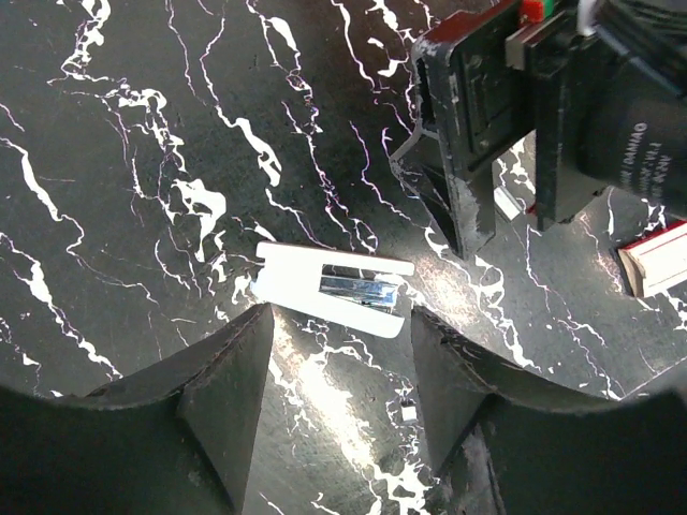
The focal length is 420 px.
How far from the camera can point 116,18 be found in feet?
0.915

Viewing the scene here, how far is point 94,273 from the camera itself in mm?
287

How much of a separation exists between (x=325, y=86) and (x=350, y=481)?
0.943 ft

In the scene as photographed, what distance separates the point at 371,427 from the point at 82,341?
0.215 meters

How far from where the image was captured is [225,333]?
114 mm

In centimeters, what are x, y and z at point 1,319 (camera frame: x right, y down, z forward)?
(-23.5, 4.0, 28.4)

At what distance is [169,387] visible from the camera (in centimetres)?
7.6

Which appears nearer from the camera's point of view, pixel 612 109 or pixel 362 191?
pixel 612 109

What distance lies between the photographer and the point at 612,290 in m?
0.318

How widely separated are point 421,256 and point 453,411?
21.8 cm

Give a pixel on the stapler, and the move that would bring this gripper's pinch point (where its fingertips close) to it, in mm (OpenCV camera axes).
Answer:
(335, 288), offset (-5, -1, 135)

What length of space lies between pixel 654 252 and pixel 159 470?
35.7 cm

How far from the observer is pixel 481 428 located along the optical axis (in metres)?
0.074

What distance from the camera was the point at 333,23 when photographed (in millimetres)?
290

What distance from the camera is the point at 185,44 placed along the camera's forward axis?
28.3 cm

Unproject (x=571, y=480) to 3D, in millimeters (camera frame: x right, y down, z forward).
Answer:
(28, 27, 51)

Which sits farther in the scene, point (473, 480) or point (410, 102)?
point (410, 102)

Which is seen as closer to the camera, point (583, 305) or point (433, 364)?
point (433, 364)
